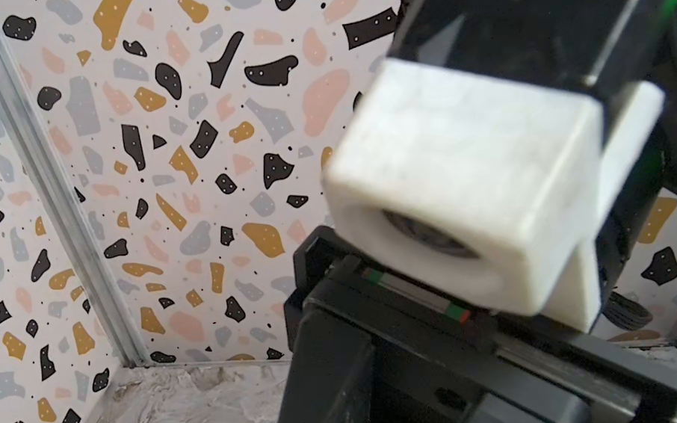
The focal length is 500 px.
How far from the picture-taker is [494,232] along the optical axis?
7.0 cm

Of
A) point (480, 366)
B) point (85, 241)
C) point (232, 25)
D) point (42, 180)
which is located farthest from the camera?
point (85, 241)

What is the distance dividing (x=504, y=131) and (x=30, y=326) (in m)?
0.68

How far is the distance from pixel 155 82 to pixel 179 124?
54 mm

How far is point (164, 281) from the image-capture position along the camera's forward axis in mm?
723

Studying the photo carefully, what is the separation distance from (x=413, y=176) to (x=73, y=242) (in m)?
0.73

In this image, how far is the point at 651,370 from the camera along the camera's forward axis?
13.0 centimetres

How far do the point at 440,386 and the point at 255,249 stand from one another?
22.53 inches

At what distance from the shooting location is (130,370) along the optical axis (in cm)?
71.6

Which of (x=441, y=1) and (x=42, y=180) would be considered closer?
(x=441, y=1)

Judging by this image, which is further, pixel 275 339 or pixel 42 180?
pixel 275 339

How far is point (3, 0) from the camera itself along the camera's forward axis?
1.879 ft

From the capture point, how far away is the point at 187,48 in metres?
0.59

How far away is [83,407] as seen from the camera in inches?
25.80

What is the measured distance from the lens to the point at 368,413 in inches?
6.19

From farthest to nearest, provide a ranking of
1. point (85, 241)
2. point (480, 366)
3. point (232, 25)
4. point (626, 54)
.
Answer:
point (85, 241) > point (232, 25) > point (480, 366) > point (626, 54)

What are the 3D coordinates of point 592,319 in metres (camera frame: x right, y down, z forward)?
(0.059, 0.026, 0.138)

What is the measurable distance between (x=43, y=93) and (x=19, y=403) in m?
0.38

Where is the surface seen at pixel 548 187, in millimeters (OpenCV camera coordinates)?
(24, -2, 70)

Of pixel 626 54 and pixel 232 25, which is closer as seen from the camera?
pixel 626 54

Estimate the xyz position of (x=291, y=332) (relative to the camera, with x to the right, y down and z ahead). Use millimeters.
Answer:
(-16, 37, 160)

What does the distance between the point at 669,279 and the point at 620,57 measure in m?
0.67

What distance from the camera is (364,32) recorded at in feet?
1.88
